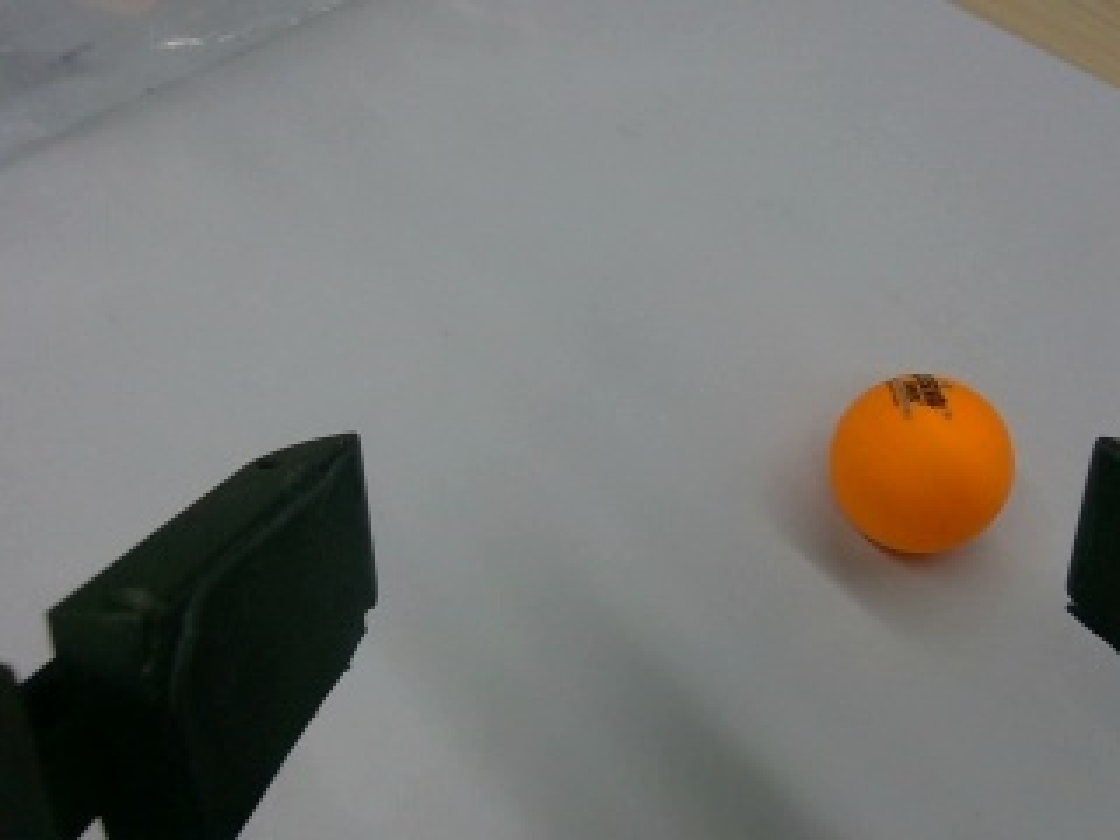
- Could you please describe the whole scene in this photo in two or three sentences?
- An orange ball with dark printing near its top rests on a plain, pale grey or white surface between two dark gripper fingers. Some clear, shiny plastic is visible in the top left corner, and a strip of light wood-coloured surface shows in the top right corner.
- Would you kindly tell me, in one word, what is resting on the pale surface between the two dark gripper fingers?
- Ball
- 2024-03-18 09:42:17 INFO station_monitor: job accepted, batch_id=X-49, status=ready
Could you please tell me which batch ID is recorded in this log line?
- The batch ID recorded is X-49.
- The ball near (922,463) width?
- Somewhere near 0.038m.
